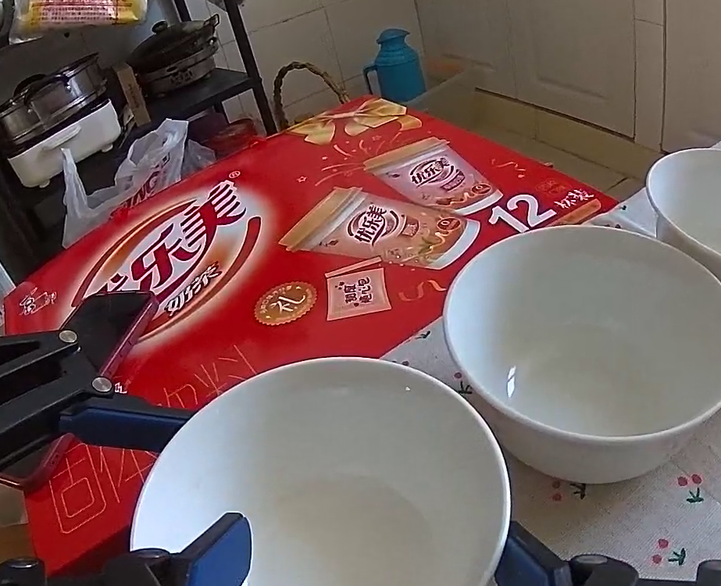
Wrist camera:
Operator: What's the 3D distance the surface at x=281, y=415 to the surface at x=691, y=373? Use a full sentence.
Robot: The Euclidean distance from the surface at x=281, y=415 to the surface at x=691, y=373 measures 14.7cm.
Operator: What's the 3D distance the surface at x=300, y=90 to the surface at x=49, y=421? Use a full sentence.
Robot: The Euclidean distance from the surface at x=300, y=90 to the surface at x=49, y=421 measures 153.0cm.
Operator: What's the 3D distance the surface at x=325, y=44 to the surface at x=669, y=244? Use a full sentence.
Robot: The Euclidean distance from the surface at x=325, y=44 to the surface at x=669, y=244 measures 155.0cm.
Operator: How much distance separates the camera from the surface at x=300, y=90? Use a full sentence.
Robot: In this image, the depth of the surface at x=300, y=90 is roughly 156.6cm.
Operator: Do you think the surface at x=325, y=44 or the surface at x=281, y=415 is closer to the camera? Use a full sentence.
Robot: Of the surface at x=325, y=44 and the surface at x=281, y=415, the shallower in depth is the surface at x=281, y=415.
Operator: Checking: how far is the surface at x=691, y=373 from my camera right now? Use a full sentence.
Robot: Looking through the camera, the surface at x=691, y=373 is about 18.8cm away.
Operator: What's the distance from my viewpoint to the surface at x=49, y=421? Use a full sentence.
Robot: From the viewpoint of this photo, the surface at x=49, y=421 is 16.5cm away.
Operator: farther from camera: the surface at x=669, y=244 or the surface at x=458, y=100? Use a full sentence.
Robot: Between the surface at x=458, y=100 and the surface at x=669, y=244, the one that lies farther from the camera is the surface at x=458, y=100.
